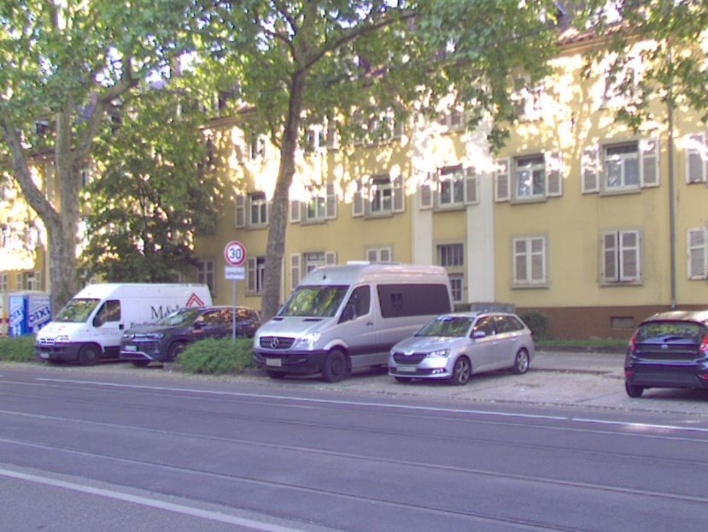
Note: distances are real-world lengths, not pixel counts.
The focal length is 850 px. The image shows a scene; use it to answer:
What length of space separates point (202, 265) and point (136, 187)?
554 centimetres

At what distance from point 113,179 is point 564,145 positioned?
63.9ft

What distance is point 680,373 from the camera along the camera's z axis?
45.7 ft

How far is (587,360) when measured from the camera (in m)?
22.7

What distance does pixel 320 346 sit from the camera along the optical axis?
18031 mm

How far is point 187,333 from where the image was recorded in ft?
76.6

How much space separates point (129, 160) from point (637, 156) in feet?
67.9

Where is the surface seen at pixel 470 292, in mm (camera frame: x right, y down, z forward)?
(4292, 945, 31495)

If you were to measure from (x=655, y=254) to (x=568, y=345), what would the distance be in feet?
15.6

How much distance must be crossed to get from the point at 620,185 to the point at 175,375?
16.0m

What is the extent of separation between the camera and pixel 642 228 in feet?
90.9

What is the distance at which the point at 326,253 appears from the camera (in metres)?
36.1

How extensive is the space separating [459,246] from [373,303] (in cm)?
1327

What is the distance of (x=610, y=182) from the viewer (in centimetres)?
2880

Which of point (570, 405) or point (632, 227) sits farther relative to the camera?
point (632, 227)

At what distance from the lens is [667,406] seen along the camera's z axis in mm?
13610

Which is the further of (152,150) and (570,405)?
(152,150)

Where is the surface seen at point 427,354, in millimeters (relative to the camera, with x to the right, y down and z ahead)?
(1491, 1750, 17295)

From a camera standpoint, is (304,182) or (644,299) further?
(304,182)

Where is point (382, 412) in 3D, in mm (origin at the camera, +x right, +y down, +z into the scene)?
(403, 2035, 12112)

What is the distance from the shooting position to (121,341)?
22.8 metres

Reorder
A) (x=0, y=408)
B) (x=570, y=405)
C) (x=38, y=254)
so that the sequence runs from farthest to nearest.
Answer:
(x=38, y=254), (x=570, y=405), (x=0, y=408)

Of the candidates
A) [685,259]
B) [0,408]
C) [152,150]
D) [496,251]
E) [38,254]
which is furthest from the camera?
[38,254]
